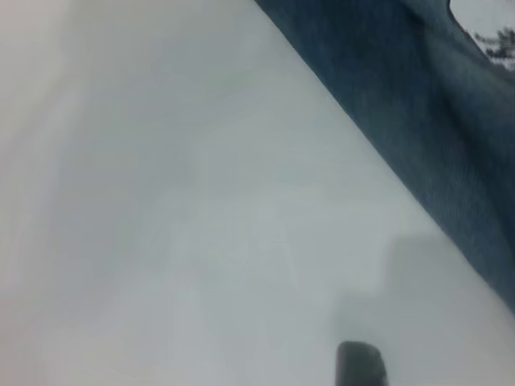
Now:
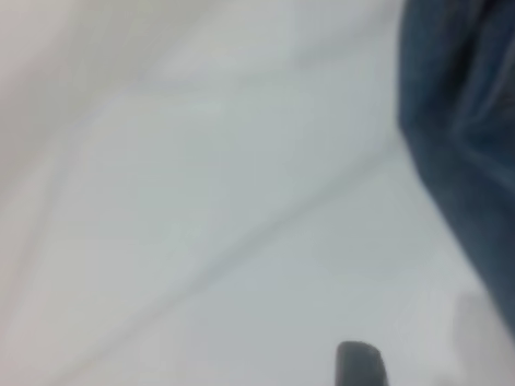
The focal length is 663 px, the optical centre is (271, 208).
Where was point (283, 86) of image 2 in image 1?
out of view
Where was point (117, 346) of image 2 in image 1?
out of view
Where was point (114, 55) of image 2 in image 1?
out of view
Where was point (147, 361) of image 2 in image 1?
out of view
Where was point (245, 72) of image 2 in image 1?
out of view
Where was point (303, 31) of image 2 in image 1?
out of view
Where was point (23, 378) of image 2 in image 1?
out of view
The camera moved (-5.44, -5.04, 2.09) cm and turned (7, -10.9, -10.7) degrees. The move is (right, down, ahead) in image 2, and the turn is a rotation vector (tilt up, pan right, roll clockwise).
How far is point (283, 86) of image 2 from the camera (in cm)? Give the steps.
Same point in image 1: out of view, so can't triangulate
Estimated depth ≈ 29.7 cm
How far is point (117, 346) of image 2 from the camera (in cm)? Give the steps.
Same point in image 1: out of view, so can't triangulate
Estimated depth ≈ 32.3 cm
